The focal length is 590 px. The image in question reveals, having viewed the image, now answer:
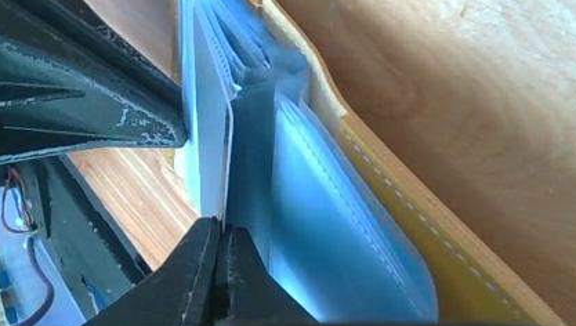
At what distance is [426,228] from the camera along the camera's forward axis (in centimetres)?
11.0

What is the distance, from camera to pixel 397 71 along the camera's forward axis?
0.131 m

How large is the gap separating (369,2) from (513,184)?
1.94 inches

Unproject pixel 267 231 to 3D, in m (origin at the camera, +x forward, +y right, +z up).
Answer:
(0.143, -0.005, -0.016)

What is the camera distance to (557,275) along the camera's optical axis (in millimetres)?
114

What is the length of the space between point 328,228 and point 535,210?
3.9 cm

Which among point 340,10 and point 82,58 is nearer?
point 340,10

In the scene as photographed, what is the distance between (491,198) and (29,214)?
19.24 inches

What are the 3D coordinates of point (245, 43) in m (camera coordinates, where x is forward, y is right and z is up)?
(0.141, -0.010, 0.028)

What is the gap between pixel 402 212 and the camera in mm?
113

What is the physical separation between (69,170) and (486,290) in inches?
14.84

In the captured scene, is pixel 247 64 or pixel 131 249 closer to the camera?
pixel 247 64

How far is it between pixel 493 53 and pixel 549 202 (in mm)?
29

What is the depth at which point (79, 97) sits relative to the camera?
0.608 ft

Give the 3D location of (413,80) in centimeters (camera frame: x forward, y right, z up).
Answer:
(12.8, 2.6, 1.7)

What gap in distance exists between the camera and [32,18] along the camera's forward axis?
0.172 m

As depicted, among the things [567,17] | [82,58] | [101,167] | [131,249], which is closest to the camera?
[567,17]

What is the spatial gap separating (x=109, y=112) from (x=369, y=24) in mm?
94

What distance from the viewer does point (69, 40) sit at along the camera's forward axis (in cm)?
17.9

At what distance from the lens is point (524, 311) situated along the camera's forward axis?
10.1 cm

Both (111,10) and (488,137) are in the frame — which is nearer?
(488,137)

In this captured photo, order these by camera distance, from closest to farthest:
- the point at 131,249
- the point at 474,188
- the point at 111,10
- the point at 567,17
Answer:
the point at 567,17
the point at 474,188
the point at 111,10
the point at 131,249

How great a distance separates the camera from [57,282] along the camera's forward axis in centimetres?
54.6
